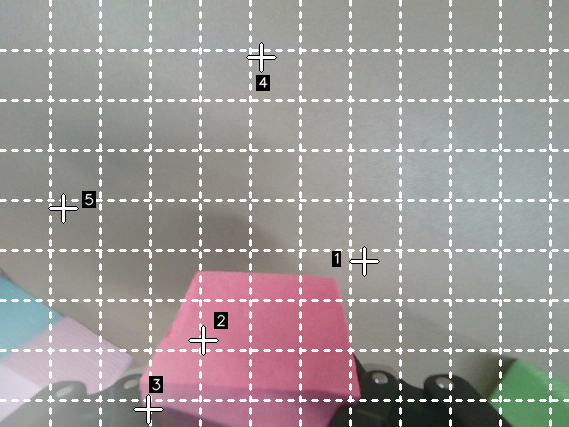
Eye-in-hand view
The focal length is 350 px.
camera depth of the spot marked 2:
10.3 centimetres.
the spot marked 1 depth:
24.1 centimetres.
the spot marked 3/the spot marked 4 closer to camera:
The spot marked 3.
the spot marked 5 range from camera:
24.3 centimetres.
